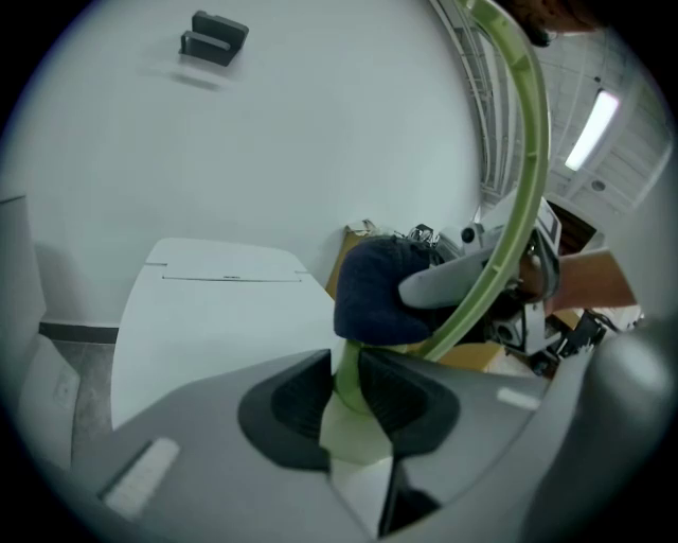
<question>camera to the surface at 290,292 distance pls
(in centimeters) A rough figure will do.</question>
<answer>Approximately 35 cm.</answer>
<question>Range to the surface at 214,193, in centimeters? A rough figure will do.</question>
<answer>I'd estimate 39 cm.</answer>
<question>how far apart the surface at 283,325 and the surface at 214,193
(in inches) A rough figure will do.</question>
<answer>Around 18 in.</answer>
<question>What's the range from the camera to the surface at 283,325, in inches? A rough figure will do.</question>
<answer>Close to 10 in.</answer>
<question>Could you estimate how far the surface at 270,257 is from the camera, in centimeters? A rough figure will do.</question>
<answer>Somewhere near 45 cm.</answer>
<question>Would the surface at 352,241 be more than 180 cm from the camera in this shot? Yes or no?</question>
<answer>No</answer>
